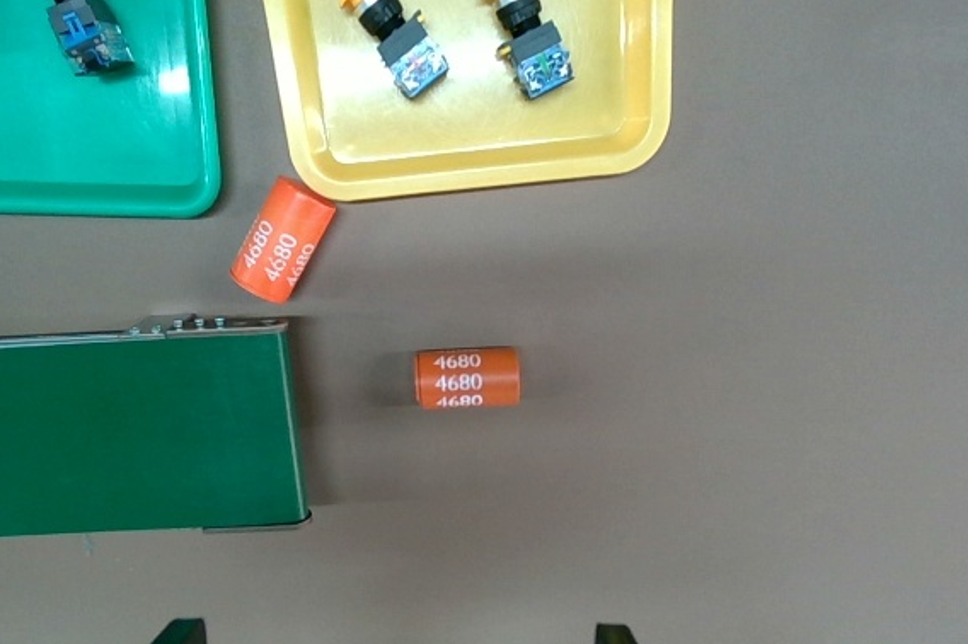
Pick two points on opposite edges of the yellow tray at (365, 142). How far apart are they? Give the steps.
Physical size ≈ 26.8 cm
Edges: (280, 94), (670, 94)
Size in pixels = 670 − 280 = 390 px
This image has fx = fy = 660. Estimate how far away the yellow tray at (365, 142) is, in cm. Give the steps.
Distance = focal length × physical size ÷ size in pixels = 660 × 26.8 ÷ 390 = 45.4 cm
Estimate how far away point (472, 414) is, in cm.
55.4
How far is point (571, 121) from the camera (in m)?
0.478
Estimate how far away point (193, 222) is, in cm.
49.4
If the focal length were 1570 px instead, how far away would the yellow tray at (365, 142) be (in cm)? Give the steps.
Distance = focal length × physical size ÷ size in pixels = 1570 × 26.8 ÷ 390 = 107.9 cm
